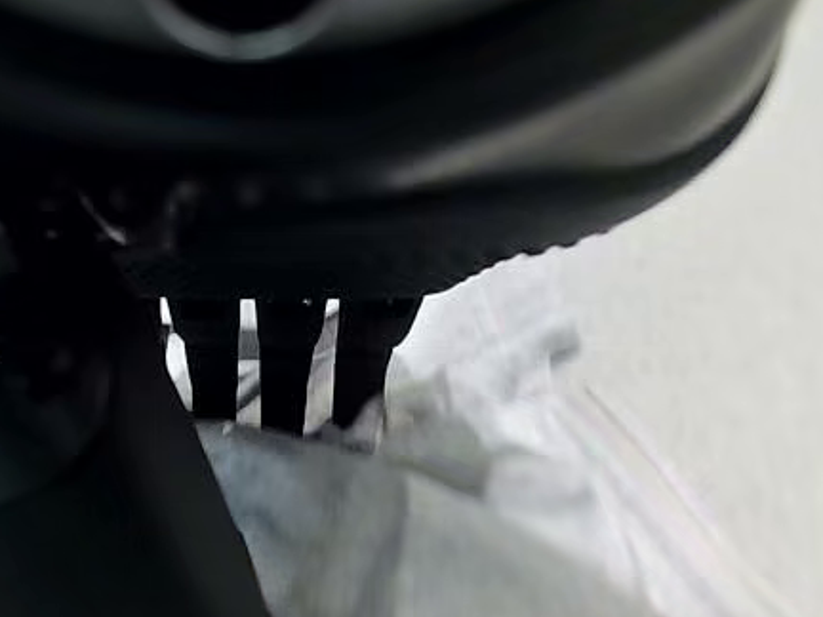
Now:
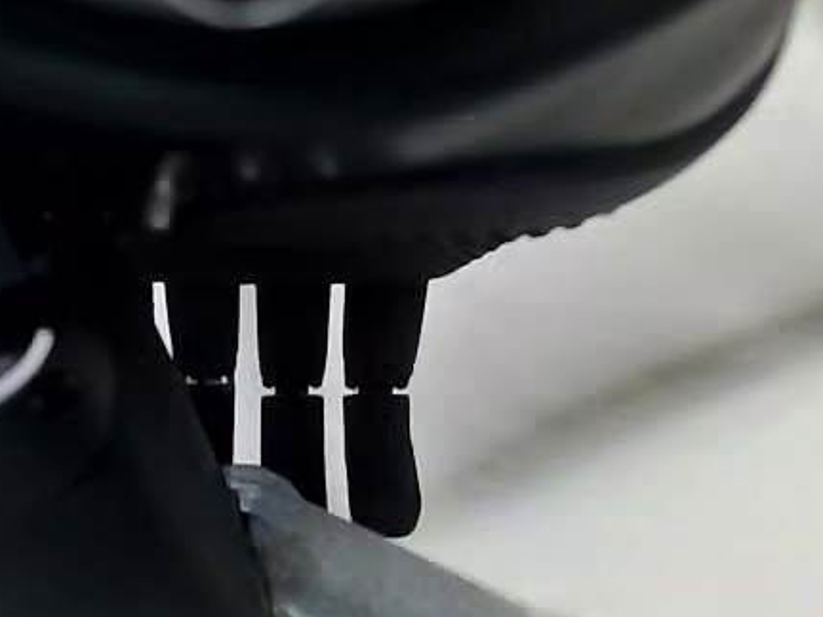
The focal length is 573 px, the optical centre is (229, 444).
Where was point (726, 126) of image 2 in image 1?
on the gripper
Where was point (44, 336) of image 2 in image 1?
moved
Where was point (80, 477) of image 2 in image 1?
on the gripper
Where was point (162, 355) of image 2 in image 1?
on the gripper
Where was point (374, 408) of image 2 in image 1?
moved
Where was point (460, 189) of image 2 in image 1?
on the gripper
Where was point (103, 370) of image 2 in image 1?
on the gripper
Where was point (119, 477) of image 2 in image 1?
on the gripper
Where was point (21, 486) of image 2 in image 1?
on the gripper
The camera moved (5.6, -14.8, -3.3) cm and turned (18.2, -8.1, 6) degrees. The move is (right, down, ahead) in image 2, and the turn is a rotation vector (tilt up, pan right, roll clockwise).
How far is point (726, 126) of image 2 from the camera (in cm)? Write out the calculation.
Match in image 1: it moves with the camera, so can't triangulate
Depth by eye ~ 9.3 cm
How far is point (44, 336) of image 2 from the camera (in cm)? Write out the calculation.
Match in image 1: it moved, so can't triangulate
Depth by eye ~ 5.9 cm
